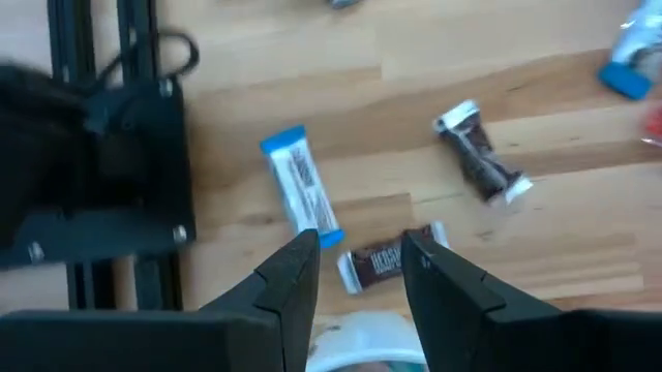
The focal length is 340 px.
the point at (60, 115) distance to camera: 151 millimetres
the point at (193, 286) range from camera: 261 millimetres
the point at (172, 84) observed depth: 244 millimetres
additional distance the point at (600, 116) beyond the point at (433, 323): 165 millimetres
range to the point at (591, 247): 241 millimetres
